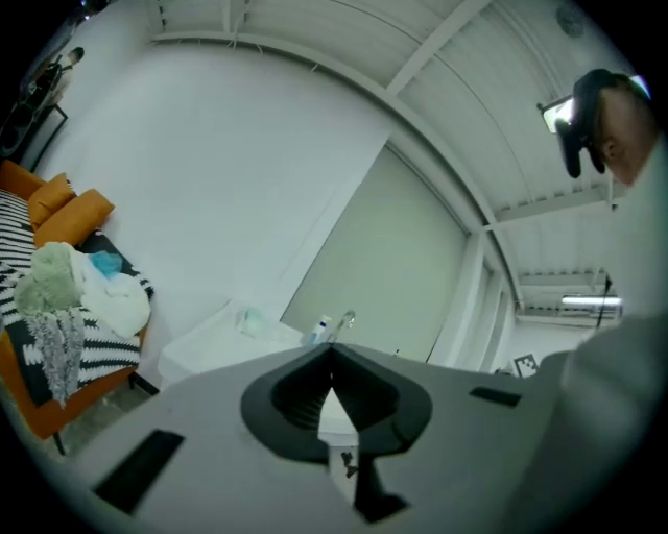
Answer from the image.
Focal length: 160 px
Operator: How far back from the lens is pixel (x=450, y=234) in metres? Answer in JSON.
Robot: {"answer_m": 1.55}
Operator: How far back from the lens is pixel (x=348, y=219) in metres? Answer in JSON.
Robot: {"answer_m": 1.07}
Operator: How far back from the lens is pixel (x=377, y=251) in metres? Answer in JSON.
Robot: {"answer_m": 1.15}
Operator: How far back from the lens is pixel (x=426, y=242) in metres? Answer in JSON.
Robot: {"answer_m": 1.36}
